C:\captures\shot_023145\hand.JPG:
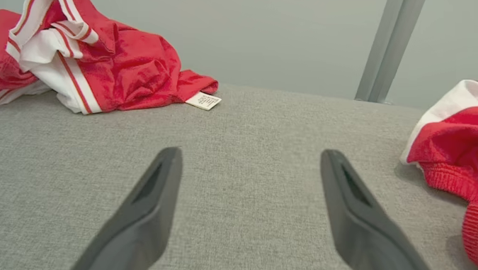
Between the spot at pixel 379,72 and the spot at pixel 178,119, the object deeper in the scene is the spot at pixel 379,72.
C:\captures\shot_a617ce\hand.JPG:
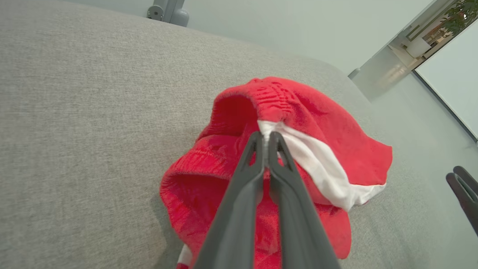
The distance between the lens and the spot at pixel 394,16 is 32 in.
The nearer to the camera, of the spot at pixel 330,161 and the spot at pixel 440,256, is the spot at pixel 330,161.
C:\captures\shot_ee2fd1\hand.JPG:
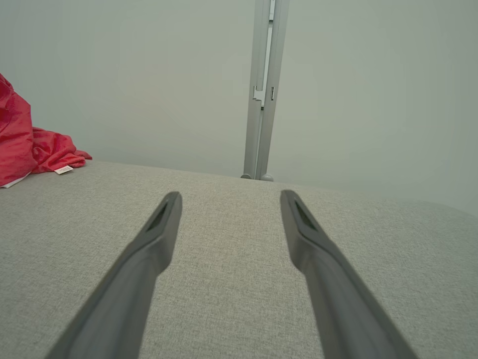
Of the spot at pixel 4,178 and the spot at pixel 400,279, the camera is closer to the spot at pixel 400,279.
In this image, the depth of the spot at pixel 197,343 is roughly 8 in.
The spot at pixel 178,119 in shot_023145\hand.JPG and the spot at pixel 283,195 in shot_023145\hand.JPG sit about 5 in from each other.
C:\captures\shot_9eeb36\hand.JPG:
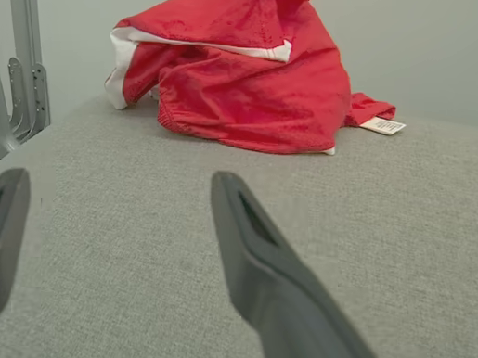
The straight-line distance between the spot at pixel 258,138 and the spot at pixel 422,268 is 6 in.
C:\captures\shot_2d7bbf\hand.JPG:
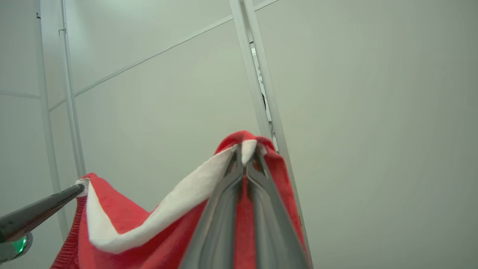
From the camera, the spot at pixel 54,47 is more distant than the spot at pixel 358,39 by 17 in.
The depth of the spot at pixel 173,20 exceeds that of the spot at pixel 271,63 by 4 in.
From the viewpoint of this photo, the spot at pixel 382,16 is 20 in away.
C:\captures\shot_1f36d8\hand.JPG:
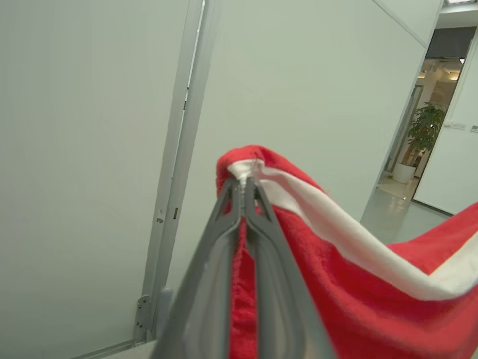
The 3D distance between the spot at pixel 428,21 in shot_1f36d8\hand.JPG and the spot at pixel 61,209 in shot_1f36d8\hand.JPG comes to 52 in.
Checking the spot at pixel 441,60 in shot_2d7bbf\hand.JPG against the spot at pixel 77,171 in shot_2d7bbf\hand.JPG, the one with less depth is the spot at pixel 441,60 in shot_2d7bbf\hand.JPG.
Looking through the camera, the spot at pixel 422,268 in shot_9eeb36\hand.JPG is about 12 in away.
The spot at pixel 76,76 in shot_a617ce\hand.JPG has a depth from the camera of 7 in.
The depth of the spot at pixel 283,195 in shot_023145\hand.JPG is 11 in.
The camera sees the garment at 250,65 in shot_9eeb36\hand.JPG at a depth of 16 in.
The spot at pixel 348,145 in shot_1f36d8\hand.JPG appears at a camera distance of 37 in.
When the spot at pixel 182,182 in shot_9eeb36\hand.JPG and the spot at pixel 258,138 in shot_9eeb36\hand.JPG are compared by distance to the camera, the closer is the spot at pixel 182,182 in shot_9eeb36\hand.JPG.
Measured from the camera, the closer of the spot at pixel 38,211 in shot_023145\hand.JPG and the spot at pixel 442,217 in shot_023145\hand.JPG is the spot at pixel 38,211 in shot_023145\hand.JPG.
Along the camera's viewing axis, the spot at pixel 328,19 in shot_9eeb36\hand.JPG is 31 in out.
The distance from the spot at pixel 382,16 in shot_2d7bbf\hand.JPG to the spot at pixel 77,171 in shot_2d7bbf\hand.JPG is 55 in.
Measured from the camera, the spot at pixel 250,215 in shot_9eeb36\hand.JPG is 4 in away.
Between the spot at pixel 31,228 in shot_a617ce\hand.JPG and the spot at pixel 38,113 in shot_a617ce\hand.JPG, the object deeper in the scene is the spot at pixel 38,113 in shot_a617ce\hand.JPG.
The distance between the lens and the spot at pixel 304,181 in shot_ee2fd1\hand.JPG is 30 in.
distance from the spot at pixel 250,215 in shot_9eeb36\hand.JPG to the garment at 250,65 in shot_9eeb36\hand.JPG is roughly 13 in
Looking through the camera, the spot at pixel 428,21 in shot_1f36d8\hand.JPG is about 34 in away.
